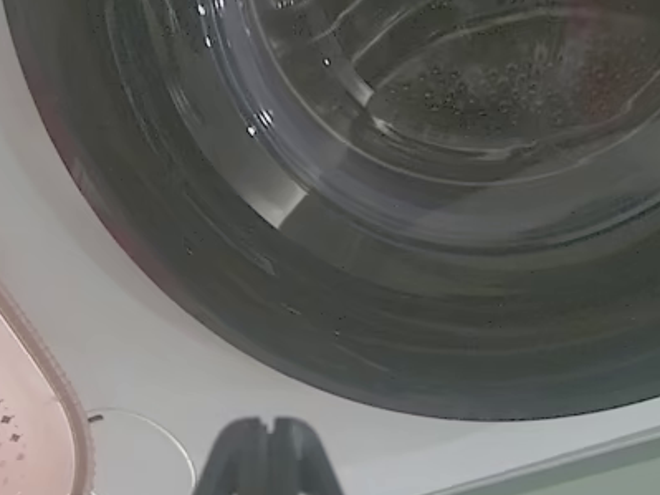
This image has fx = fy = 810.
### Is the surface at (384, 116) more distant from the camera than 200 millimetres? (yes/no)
Yes.

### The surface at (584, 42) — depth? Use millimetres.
~469 millimetres.

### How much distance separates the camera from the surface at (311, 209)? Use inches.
~19.8 inches.

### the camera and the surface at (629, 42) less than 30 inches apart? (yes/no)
Yes.

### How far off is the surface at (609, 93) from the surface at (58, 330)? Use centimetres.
~39.8 centimetres.

